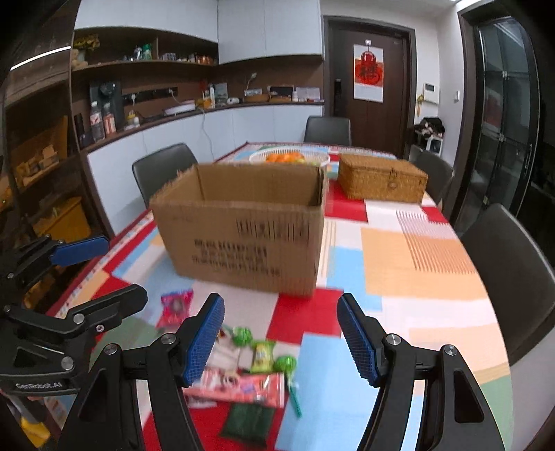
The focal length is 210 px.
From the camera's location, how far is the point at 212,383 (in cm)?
18.2

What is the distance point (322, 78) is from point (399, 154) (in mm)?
1215

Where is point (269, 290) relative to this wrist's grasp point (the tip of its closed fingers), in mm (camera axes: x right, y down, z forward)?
(-19, 38, 178)

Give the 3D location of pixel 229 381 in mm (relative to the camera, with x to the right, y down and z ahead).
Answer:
(-54, 152, 187)

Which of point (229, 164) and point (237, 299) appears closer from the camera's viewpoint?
point (237, 299)

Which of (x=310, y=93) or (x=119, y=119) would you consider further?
(x=310, y=93)

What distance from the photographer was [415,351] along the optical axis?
0.063 meters

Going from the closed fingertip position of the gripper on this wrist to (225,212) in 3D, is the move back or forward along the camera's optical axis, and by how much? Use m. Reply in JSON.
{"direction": "forward", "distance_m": 0.102}

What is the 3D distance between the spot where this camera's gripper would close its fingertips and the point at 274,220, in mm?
111

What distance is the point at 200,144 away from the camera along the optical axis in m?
1.488

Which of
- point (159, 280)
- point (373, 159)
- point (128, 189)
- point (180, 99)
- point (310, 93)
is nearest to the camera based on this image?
point (159, 280)

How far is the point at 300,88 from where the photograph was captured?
5.824 ft

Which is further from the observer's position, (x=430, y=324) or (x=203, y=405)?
(x=430, y=324)

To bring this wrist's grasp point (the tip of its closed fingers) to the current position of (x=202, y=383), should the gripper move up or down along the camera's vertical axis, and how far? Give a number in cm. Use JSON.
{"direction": "down", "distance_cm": 11.9}

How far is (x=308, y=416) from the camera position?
0.169m

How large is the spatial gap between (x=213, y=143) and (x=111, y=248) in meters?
1.530

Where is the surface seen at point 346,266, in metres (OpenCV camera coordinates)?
(0.112, 0.047, 0.354)

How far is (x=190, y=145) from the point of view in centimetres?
137.4

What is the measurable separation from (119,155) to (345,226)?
112.3cm

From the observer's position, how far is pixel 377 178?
51.3 centimetres

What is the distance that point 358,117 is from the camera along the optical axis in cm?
200.2

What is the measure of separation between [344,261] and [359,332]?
11.50 inches

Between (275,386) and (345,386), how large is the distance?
80mm

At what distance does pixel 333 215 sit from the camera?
0.488 metres

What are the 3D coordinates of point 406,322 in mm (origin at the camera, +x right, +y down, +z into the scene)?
(181, 121, 254)

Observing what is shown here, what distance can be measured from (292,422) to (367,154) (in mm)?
1137

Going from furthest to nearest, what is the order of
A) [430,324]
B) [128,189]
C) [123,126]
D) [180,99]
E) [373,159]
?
1. [180,99]
2. [123,126]
3. [128,189]
4. [373,159]
5. [430,324]
